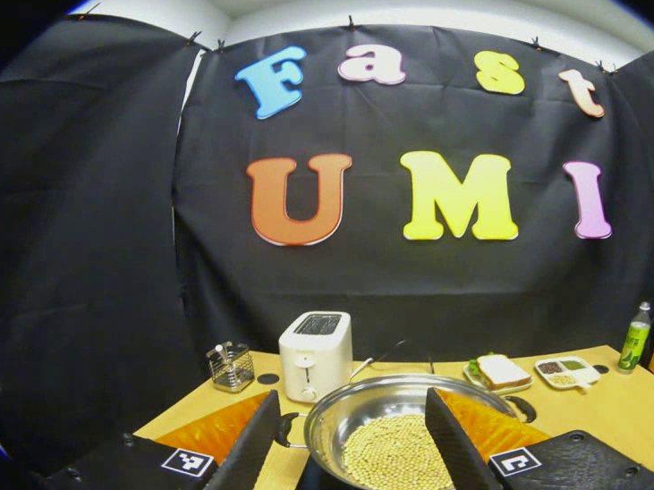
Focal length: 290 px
[request] Please tell me the depth of the spot at pixel (178, 368) as seen from the camera. [cm]
[reply] 72.0 cm
[request] Roughly how far is the spot at pixel (161, 102) from the sandwich plate at (501, 374) in the actual scene in cm?
[reply] 127.3 cm
[request] Of the two, the sandwich plate at (501, 374) and the spot at pixel (321, 220), which is closest to the camera?
[reply] the sandwich plate at (501, 374)
[request] How much is the distance from the white toaster at (316, 356) to the sectioned dish at (565, 374) in cm?
[reply] 54.7 cm
[request] Quick one: depth of the spot at pixel (442, 128) in cm?
[reply] 75.4 cm
[request] Which of the two, the spot at pixel (527, 173) or the white toaster at (316, 356), is further from the camera?
[reply] the spot at pixel (527, 173)
[request] Depth of the sectioned dish at (565, 374) from the viewer in cm?
[reply] 39.4 cm
[request] Depth reading at the spot at pixel (447, 266) in cm?
[reply] 72.8 cm
